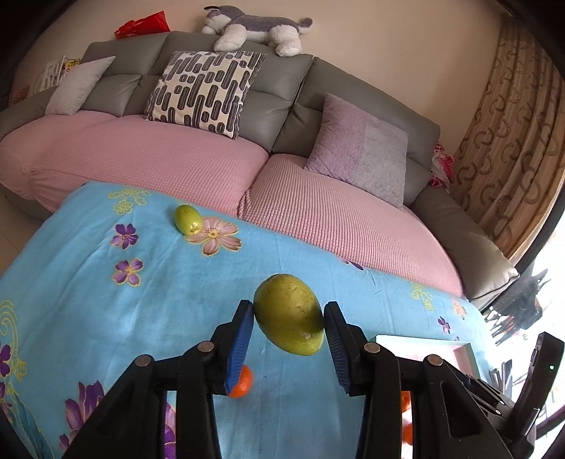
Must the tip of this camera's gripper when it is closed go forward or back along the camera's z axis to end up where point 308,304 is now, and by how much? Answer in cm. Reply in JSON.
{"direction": "back", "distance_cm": 2.0}

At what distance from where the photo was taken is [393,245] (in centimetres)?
50.9

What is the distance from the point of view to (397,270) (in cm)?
47.0

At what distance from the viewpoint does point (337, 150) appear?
0.667 meters

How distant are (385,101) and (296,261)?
0.952 meters

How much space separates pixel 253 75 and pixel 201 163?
49.7cm

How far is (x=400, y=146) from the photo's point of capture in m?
0.729

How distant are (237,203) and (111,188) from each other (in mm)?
271

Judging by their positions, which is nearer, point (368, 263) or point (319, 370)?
point (319, 370)

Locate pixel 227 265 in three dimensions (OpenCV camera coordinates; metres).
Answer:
(-0.079, 0.022, 0.285)

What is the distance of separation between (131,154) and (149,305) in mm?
420

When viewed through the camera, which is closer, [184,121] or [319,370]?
[319,370]

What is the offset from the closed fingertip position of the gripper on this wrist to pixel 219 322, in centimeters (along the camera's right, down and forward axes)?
(-7.4, 4.7, 9.3)

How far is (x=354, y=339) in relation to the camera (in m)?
0.079

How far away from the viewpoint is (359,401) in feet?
0.664

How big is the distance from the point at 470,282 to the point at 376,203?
445mm

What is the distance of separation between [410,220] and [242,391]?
0.772m

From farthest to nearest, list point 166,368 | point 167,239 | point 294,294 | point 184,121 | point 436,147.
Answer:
point 436,147 > point 184,121 > point 167,239 > point 294,294 > point 166,368

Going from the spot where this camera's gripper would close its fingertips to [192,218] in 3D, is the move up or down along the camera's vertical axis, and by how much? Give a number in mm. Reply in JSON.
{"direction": "up", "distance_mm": 78}

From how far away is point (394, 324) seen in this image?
0.316m

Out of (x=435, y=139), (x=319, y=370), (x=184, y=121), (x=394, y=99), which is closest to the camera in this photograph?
(x=319, y=370)

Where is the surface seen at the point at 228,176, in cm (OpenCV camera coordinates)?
(-13.9, -17.3, 48.6)

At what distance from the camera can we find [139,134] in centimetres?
46.8

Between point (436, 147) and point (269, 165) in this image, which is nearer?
point (269, 165)

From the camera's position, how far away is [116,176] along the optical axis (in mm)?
343

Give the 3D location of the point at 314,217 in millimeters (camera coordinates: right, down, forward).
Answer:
(61, -68, 467)

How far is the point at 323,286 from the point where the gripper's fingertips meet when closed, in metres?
0.203
